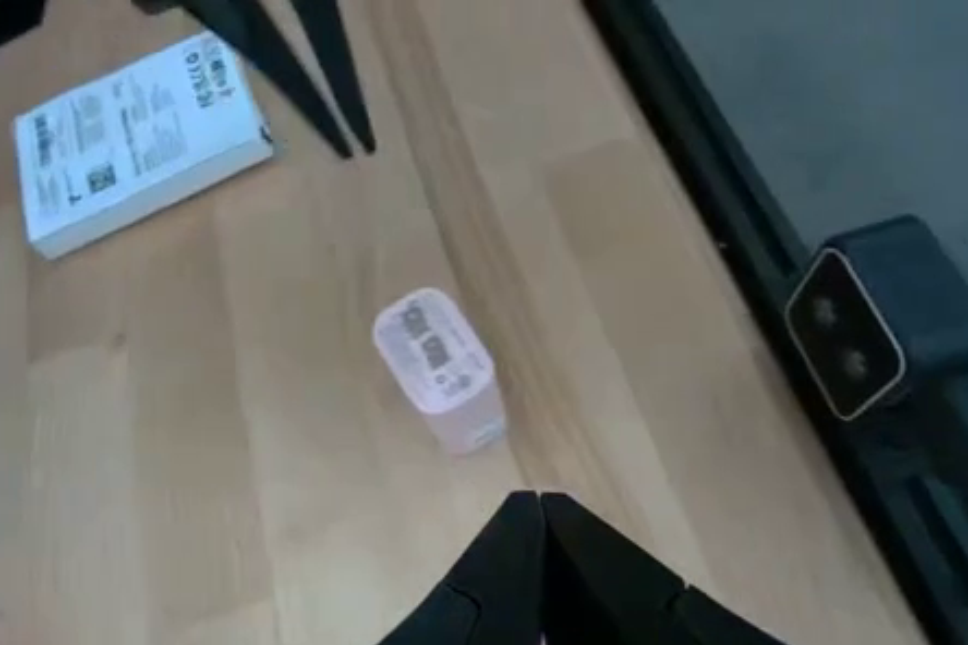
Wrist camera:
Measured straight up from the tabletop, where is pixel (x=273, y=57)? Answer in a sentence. Its height is 4.4 in.
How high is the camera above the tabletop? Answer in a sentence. It's 9.3 in up.
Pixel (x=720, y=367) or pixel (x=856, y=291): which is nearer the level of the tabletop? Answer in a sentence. It's pixel (x=720, y=367).
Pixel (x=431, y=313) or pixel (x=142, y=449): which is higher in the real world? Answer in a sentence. Pixel (x=431, y=313) is higher.
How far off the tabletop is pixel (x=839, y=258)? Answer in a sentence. It's 2.2 in up.
